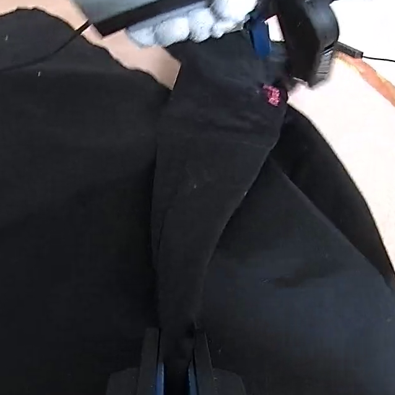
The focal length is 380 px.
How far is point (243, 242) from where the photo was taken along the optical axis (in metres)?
0.176

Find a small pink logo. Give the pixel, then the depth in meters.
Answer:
(273, 94), 0.230 meters

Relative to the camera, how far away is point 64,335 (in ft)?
0.424

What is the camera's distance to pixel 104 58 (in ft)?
0.930

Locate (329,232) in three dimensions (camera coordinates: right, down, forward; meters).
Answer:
(0.070, 0.017, 0.193)

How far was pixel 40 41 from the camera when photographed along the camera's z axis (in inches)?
11.31

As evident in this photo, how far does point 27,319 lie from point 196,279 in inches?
2.73

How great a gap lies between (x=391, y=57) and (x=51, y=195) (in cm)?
50.4

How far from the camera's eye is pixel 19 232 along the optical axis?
0.155 m

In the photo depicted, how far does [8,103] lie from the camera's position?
220 millimetres

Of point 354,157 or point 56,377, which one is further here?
point 354,157

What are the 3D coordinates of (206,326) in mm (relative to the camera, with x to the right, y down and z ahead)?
(4, 50, 142)

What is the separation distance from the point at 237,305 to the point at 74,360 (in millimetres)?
68

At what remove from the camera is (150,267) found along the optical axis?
0.512 feet

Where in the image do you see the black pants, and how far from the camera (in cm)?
(18, 199), 16.8 cm

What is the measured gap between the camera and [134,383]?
3.14 inches

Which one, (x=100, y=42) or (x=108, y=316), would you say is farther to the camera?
(x=100, y=42)

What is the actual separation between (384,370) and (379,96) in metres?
0.366

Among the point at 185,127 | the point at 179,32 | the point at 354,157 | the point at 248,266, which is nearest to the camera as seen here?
the point at 248,266
